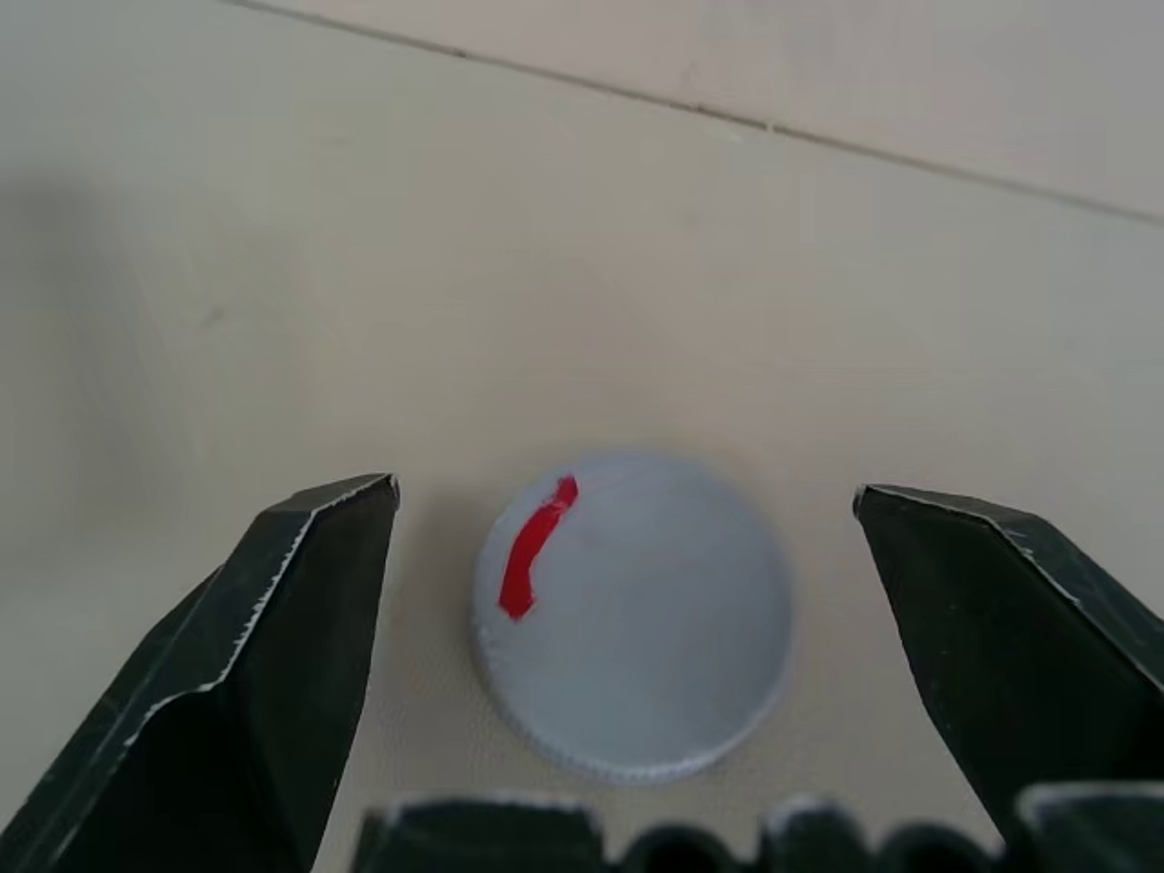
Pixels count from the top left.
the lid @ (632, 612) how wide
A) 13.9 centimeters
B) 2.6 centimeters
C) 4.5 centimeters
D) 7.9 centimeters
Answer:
C)
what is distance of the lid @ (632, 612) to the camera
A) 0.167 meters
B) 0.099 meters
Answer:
B)
